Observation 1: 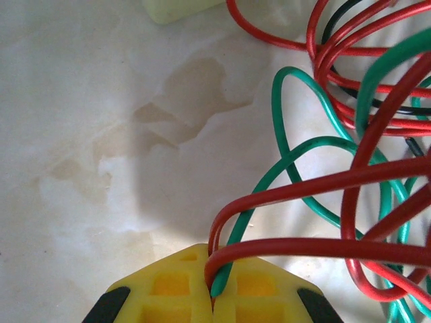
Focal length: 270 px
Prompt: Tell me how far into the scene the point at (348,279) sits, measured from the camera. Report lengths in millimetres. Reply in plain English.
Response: About 107 mm.

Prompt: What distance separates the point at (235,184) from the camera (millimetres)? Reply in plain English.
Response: 103 mm or so.

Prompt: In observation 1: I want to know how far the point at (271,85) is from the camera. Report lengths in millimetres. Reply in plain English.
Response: Somewhere near 108 mm.

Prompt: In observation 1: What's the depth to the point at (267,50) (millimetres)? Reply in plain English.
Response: About 108 mm.

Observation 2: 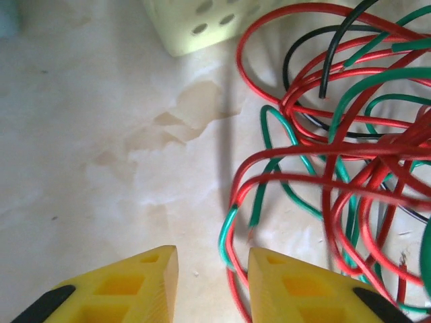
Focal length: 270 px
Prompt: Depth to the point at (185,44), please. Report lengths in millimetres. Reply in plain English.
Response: It's about 134 mm away.

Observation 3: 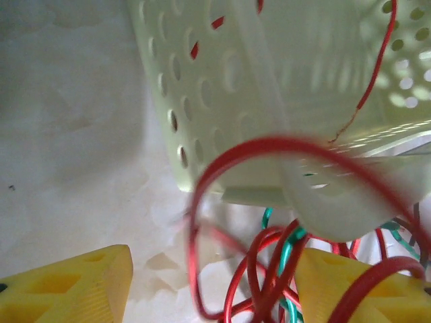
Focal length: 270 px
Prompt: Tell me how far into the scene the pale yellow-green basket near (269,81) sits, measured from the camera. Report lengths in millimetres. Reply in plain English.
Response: I'd estimate 50 mm.

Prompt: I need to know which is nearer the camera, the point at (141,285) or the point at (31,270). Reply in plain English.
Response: The point at (31,270), by the look of it.

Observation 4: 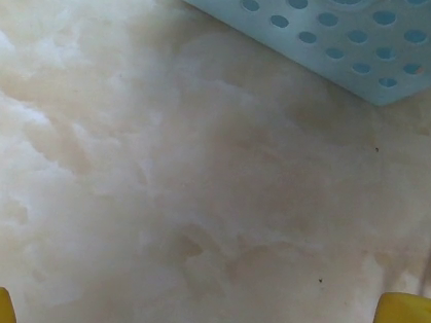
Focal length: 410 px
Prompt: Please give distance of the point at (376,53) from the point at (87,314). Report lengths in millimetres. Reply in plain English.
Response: The distance is about 157 mm.

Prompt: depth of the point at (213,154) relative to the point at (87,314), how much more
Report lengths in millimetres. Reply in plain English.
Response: I'd say 33 mm.

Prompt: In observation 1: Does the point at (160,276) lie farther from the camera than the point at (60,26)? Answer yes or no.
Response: no

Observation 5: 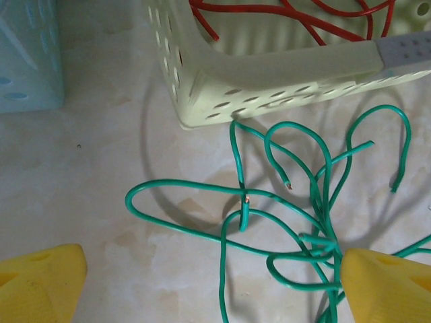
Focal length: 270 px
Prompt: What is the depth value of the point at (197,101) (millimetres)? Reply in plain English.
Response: I'd estimate 106 mm.

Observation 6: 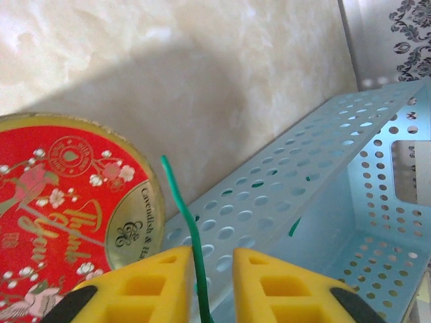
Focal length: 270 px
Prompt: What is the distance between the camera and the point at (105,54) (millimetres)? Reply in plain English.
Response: Somewhere near 145 mm.

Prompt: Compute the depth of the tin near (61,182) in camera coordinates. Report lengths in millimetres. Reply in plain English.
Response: It's 105 mm away.

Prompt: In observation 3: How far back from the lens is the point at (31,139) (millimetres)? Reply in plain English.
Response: 102 mm from the camera.

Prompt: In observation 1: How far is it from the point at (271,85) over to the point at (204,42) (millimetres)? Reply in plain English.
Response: I get 32 mm.

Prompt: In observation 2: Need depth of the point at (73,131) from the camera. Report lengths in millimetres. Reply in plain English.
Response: Somewhere near 132 mm.

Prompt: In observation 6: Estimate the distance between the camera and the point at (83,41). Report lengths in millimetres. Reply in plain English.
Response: Roughly 138 mm.

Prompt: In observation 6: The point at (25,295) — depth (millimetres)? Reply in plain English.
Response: The depth is 101 mm.

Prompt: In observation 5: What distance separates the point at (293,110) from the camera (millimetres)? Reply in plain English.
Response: Depth: 173 mm.

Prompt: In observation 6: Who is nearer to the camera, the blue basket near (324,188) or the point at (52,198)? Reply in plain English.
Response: The point at (52,198) is in front.

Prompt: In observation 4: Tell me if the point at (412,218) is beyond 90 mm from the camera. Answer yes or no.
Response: yes

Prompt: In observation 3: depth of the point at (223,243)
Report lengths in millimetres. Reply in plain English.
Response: 136 mm or so.

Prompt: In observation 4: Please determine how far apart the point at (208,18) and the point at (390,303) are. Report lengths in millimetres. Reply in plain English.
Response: It's about 149 mm.

